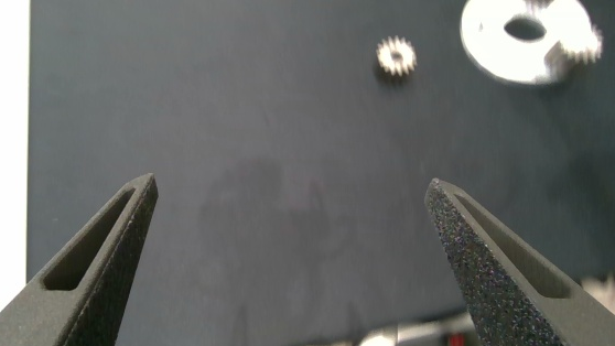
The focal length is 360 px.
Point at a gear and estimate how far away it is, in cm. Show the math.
Pixel: (396, 50)
Opposite edges: (378, 61), (413, 52)
Size in the image = √((413 − 378)² + (61 − 52)²) = 36 px
Real size ≈ 4.2 cm
Distance = focal length × real size ÷ size in the image = 360 × 4.2 ÷ 36 = 42.0 cm
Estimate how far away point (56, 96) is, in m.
0.454
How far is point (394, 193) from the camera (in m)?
0.378
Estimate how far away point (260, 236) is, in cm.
37.5
